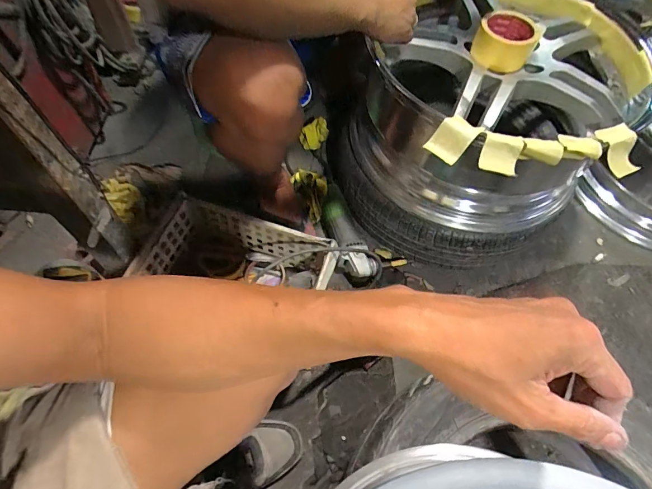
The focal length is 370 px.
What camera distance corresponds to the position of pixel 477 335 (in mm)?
206

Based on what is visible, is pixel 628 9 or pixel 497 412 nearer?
pixel 497 412

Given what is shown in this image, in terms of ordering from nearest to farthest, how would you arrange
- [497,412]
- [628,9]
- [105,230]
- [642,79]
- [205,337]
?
1. [497,412]
2. [205,337]
3. [105,230]
4. [642,79]
5. [628,9]

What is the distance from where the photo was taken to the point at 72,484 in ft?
0.957

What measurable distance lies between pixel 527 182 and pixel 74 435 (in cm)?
71.4

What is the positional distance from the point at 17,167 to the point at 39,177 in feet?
0.078

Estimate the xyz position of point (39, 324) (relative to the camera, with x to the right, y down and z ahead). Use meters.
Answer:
(-0.176, 0.049, 0.226)

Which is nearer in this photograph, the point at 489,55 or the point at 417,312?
the point at 417,312

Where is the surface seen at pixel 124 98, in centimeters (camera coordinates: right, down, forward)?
(-65.9, -47.8, 120.5)

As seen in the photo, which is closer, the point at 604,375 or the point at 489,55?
the point at 604,375

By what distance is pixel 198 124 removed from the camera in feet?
3.394

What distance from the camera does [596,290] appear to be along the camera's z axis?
0.803 m

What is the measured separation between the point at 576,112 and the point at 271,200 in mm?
590

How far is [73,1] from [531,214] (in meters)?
1.032

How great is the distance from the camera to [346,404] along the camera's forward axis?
682 mm

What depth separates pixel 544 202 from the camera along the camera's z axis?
2.260ft

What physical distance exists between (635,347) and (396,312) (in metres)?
0.791

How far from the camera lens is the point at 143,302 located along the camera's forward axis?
258mm

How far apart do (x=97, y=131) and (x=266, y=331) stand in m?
1.100

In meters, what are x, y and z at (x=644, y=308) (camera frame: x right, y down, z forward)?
(0.674, 0.135, 0.779)

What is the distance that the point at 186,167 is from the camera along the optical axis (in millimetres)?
982

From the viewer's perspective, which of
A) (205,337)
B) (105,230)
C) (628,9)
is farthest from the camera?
(628,9)

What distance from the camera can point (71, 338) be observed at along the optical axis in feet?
0.782
